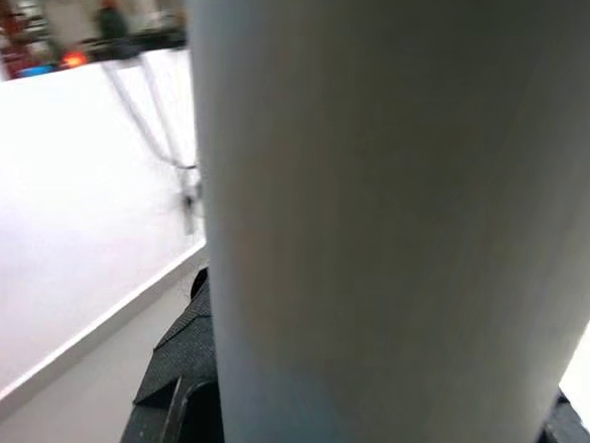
The surface at (311, 190) is how far from the leg at pixel (371, 214)? Reply in plain English. Answer: Looks like 0.007 m.
How far away from the viewer does the surface at (280, 179) sit? Reply in plain English. Answer: The surface at (280, 179) sits about 0.047 m away.
Checking: how far is the leg at pixel (371, 214) from my camera right now? Reply in plain English. Answer: 0.045 m or so.
